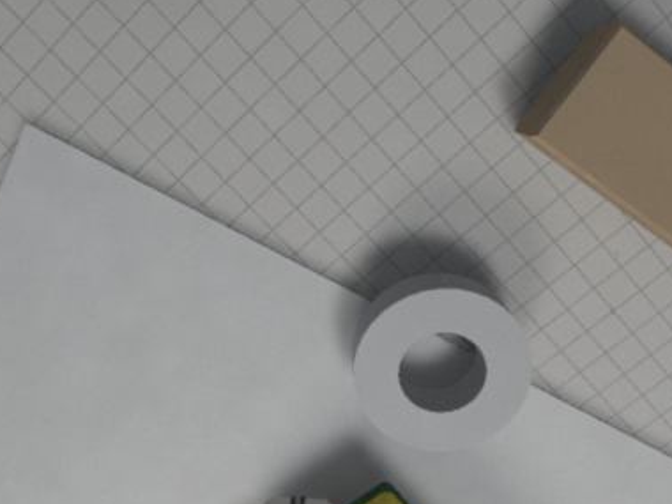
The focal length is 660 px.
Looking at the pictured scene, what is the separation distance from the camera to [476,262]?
0.820 ft

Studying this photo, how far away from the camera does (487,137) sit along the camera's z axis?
23.8 cm

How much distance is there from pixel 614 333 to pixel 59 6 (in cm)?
23.5

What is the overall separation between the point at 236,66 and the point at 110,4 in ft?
0.154

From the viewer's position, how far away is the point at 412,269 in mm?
251

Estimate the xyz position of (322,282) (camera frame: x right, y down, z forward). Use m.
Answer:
(-0.005, 0.011, 0.249)

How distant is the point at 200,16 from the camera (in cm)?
22.6

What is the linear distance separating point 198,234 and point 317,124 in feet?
0.195

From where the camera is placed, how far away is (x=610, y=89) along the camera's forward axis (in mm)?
211

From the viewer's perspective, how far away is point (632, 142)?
0.708 ft

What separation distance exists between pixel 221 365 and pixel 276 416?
31 mm

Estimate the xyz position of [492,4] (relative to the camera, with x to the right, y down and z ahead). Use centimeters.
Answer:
(5.2, -8.3, 22.6)

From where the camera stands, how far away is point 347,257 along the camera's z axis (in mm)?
249

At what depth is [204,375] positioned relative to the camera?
259 mm

